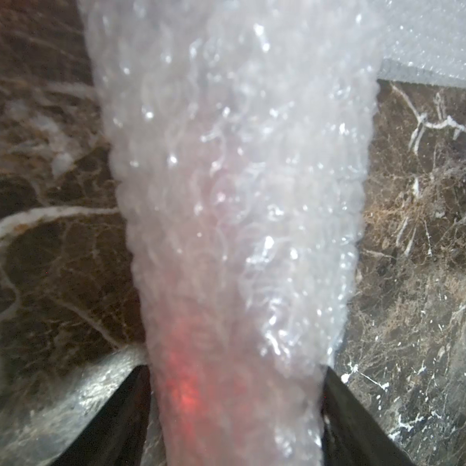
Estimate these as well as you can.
[INFO] the bubble wrap near column 457, row 28 horizontal offset from tool tip: 7 in right.
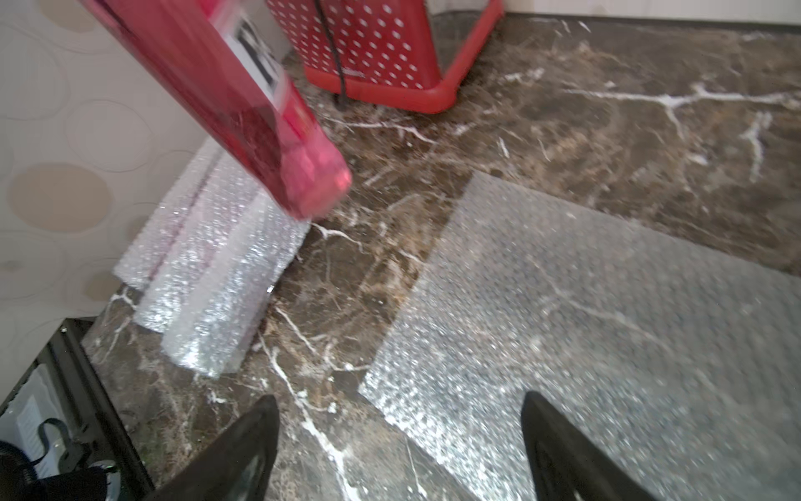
[INFO] the bottle horizontal offset from tool tip: 4 in left.
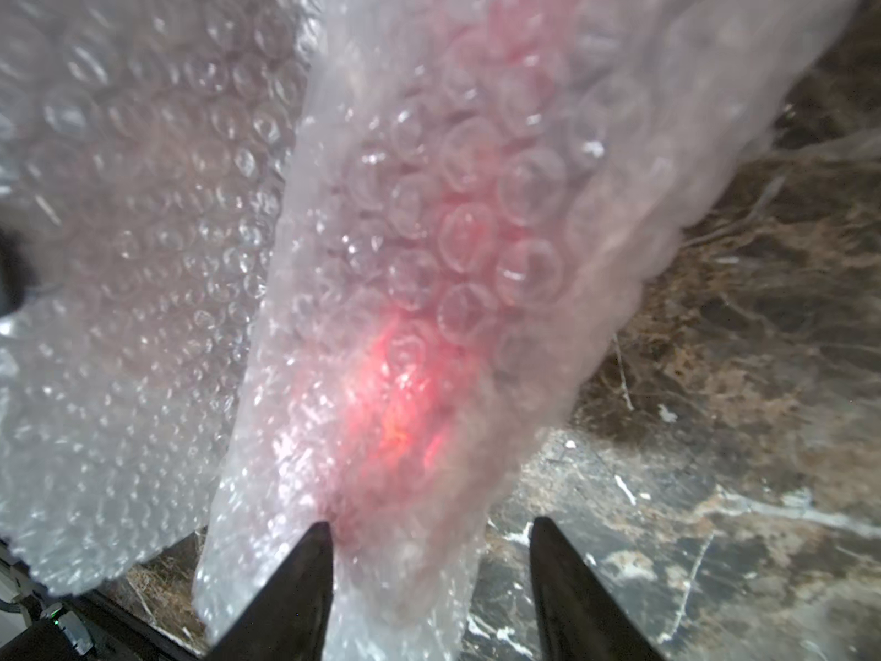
[INFO] the bubble wrap near column 100, row 120 horizontal offset from tool tip: 3 in left.
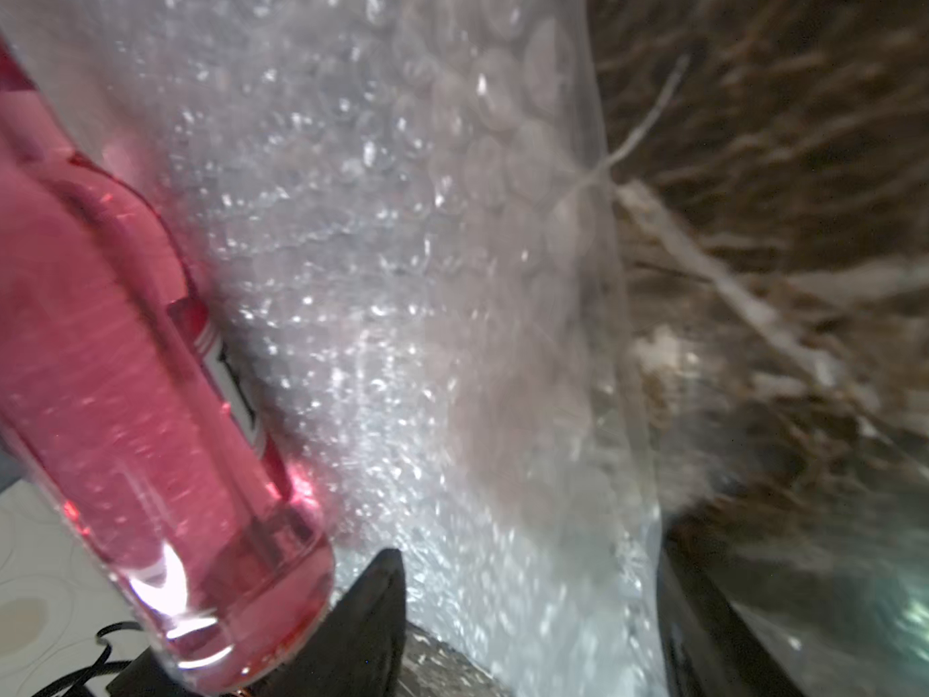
[INFO] the bottle horizontal offset from tool tip: 5 in left.
